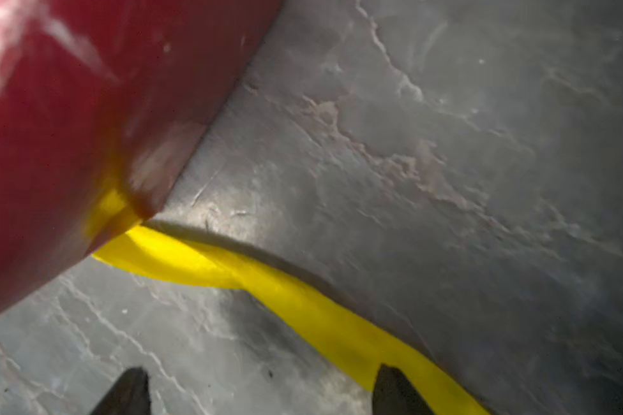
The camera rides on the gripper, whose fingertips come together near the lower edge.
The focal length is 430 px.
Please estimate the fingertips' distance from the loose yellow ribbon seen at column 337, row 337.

1 inch

